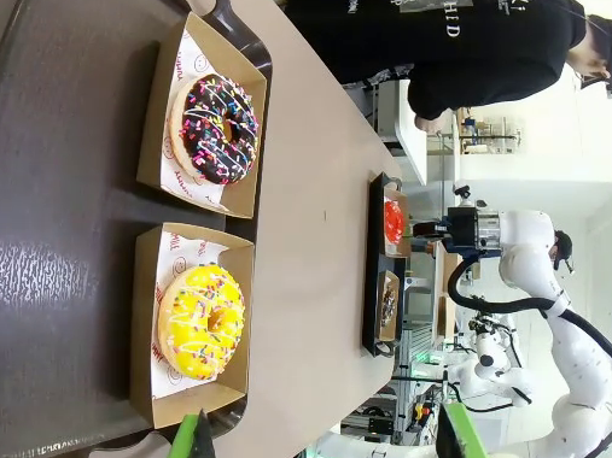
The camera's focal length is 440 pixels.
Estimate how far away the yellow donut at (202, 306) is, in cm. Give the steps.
True span ~ 9.0 cm
Edges: (201, 265), (201, 379)
Span in pixels = 379 - 265 = 114 px
Distance from the camera = focal length * true span / span in pixels = 440 * 9.0 / 114 = 34.7 cm
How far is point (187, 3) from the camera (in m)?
0.31
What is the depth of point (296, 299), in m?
0.57
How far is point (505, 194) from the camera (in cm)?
468.9
